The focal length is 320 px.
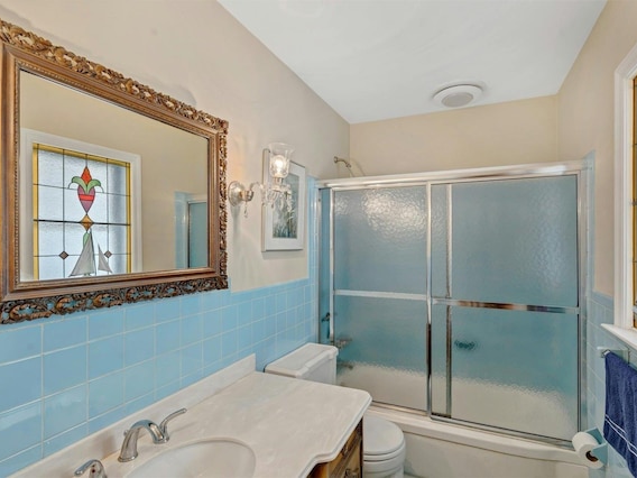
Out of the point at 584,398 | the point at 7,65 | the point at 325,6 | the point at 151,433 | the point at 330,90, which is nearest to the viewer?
the point at 7,65

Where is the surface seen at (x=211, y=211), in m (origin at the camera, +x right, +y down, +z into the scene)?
(-0.45, -0.12, 1.36)

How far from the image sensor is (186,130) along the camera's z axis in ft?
4.13

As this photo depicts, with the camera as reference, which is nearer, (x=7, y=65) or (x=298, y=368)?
(x=7, y=65)

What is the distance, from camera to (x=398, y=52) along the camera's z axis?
1783 mm

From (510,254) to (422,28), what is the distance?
4.36 ft

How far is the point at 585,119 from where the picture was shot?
1.69m

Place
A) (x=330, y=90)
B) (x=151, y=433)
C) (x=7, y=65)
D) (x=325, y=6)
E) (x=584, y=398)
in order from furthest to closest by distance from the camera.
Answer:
(x=330, y=90)
(x=584, y=398)
(x=325, y=6)
(x=151, y=433)
(x=7, y=65)

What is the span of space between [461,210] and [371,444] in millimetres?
1436

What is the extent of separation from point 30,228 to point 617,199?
2.01 metres

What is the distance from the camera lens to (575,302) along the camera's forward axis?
1.75 m

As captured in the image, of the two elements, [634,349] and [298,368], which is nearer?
[634,349]

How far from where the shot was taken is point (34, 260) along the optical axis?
0.82m

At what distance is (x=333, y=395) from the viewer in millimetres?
1322

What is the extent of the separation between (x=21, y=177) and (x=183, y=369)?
0.81m

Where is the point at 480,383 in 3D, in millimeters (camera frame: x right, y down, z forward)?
(1000, 889, 1968)

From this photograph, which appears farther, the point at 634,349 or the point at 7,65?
the point at 634,349

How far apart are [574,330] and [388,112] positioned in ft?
6.52

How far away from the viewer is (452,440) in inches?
75.0

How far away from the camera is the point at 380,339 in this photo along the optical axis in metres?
2.23

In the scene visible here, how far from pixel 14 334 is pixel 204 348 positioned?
64 cm

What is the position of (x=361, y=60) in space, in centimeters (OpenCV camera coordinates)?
(25, -104, 186)

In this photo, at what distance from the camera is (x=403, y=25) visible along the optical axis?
1558 mm
